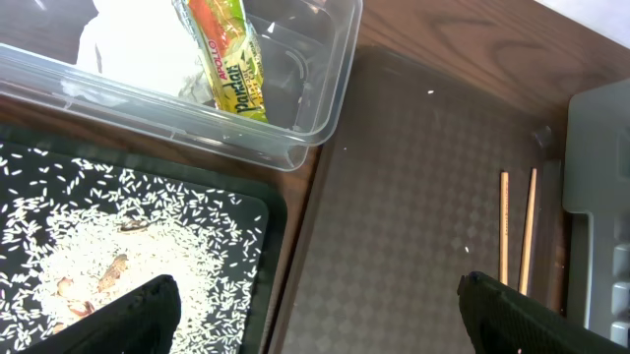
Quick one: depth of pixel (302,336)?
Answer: 29.1 cm
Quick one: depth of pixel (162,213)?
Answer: 27.2 cm
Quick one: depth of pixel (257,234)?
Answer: 29.2 cm
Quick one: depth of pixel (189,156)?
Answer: 28.5 cm
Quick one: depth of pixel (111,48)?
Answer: 26.8 cm
